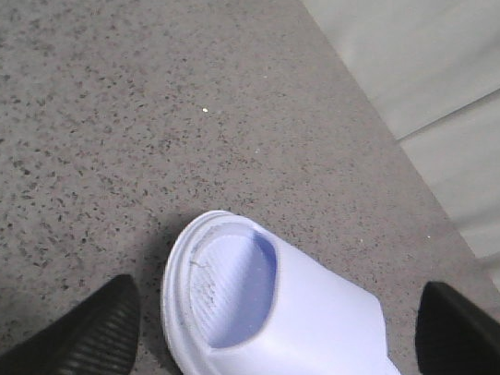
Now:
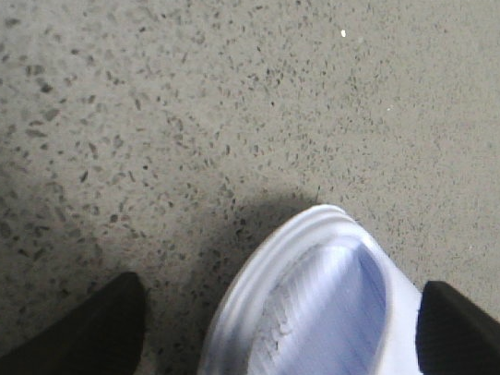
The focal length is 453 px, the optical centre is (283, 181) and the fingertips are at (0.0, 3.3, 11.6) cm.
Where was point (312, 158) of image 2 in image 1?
[208, 190]
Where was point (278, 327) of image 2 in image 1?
[208, 286]
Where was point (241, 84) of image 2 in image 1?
[143, 151]
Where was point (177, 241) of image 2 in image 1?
[127, 251]
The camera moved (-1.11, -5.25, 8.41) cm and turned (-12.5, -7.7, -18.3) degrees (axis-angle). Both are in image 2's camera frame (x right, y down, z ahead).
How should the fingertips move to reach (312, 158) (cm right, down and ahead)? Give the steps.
Match in image 1: (208, 190)
Lens distortion: small
Corrected for the turn = (208, 190) rotated by (12.5, 7.7, 18.3) degrees = (285, 77)
Disparity in y = 77 − 158 = -81 px
Pixels from centre = 77 − 181 = -104 px
Depth = (focal length × move down − pixels from centre × move ahead) / disparity = (453 × (-5.25) − (-104) × 8.41) / (-81) = (-2378.25 − (-874.64)) / (-81) = -1503.61 / (-81) = 18.6 cm
Right of the camera = (x − centre x) × depth / focal length = (312 − 283) × 18.6 / 453 = 1.2 cm
Down from the camera = (y − centre y) × depth / focal length = (158 − 181) × 18.6 / 453 = -0.9 cm
Offset = (right, down, depth) − fingertips = (1.2, -0.9, 18.6) − (0.0, 3.3, 11.6) = (1.2, -4.2, 7.0) cm
Would the fingertips close on that exact spot? no
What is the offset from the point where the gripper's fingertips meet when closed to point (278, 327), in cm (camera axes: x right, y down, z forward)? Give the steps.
Match in image 1: (208, 286)
Lens distortion: small
Corrected for the turn = (208, 286) rotated by (12.5, 7.7, 18.3) degrees = (257, 168)
Disparity in y = 168 − 327 = -159 px
Pixels from centre = 168 − 181 = -13 px
Depth = (focal length × move down − pixels from centre × move ahead) / disparity = (453 × (-5.25) − (-13) × 8.41) / (-159) = (-2378.25 − (-109.33)) / (-159) = -2268.92 / (-159) = 14.3 cm
Right of the camera = (x − centre x) × depth / focal length = (278 − 283) × 14.3 / 453 = -0.2 cm
Down from the camera = (y − centre y) × depth / focal length = (327 − 181) × 14.3 / 453 = 4.6 cm
Offset = (right, down, depth) − fingertips = (-0.2, 4.6, 14.3) − (0.0, 3.3, 11.6) = (-0.2, 1.3, 2.7) cm
Would the fingertips close on that exact spot? no
